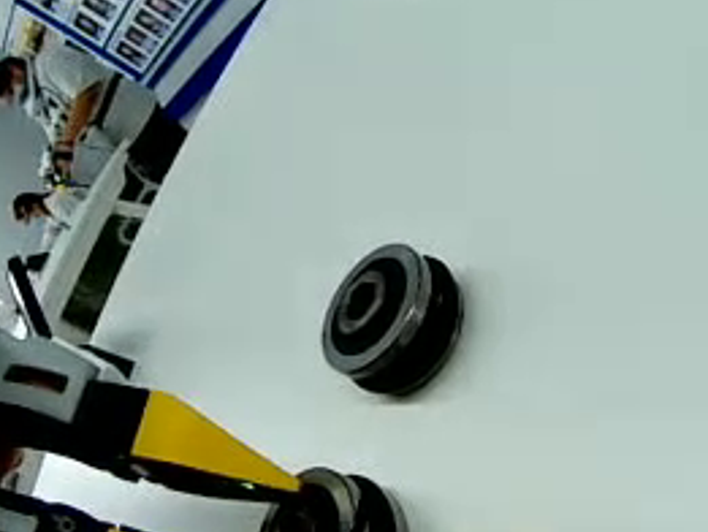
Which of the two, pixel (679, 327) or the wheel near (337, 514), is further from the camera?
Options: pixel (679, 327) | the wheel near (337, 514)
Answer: the wheel near (337, 514)
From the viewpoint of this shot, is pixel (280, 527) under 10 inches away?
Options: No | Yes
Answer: Yes
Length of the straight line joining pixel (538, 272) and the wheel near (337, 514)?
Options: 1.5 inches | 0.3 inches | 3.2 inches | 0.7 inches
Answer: 3.2 inches
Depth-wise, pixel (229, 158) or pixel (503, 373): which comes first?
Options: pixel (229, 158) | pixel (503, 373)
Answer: pixel (503, 373)
